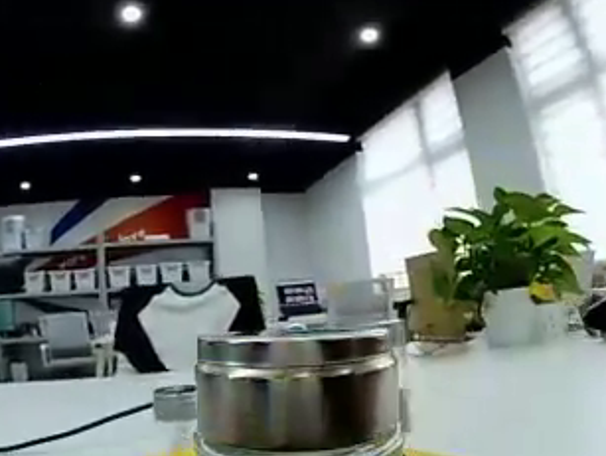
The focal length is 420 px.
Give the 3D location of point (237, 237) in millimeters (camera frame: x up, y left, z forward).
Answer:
(-126, 875, 5532)

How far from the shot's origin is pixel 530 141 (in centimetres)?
254.1

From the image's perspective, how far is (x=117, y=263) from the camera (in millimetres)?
4845

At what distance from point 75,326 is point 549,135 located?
15.713 ft

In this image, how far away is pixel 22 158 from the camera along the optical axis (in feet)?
13.890

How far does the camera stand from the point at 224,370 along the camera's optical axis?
0.076 metres

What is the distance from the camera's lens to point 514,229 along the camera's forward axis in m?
0.837

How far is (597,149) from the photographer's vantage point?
2.055 meters

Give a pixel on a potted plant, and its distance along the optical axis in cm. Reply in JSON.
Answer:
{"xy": [514, 265], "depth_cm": 83.2}

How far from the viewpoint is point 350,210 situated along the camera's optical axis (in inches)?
199.36

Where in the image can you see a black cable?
(10, 449)

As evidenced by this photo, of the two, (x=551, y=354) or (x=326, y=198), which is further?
(x=326, y=198)

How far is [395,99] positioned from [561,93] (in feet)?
6.398

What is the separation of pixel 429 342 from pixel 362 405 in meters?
1.078

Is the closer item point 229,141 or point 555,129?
point 555,129

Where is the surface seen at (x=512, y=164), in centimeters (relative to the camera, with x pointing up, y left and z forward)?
(48.6, -150.4, 270.8)

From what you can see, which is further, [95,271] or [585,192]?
[95,271]

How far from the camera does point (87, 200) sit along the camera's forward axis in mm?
5115

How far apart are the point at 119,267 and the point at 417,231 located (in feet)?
11.588
